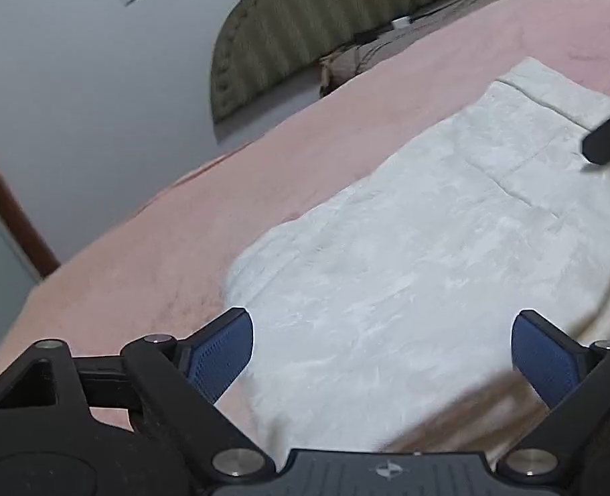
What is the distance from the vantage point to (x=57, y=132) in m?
1.464

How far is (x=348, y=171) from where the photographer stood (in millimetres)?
457

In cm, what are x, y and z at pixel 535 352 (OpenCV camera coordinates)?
(5.9, 2.9, 12.0)

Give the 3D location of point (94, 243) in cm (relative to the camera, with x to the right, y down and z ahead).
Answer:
(-33.5, -0.1, 75.0)

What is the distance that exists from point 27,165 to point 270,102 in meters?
0.848

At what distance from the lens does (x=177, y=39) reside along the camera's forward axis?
1444 mm

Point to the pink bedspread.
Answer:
(126, 246)

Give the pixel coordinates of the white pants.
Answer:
(427, 233)

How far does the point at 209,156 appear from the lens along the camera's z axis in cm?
157.7

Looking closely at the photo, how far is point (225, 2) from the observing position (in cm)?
143.2

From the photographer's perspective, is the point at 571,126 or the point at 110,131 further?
the point at 110,131

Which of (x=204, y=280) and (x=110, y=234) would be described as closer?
(x=204, y=280)

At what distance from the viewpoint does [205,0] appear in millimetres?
1420

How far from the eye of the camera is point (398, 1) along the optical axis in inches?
57.71

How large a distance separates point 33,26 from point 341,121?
130.8 cm

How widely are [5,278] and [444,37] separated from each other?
1356 mm

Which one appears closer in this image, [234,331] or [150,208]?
[234,331]

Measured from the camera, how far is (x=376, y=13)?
57.92 inches

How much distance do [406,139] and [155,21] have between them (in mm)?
1273
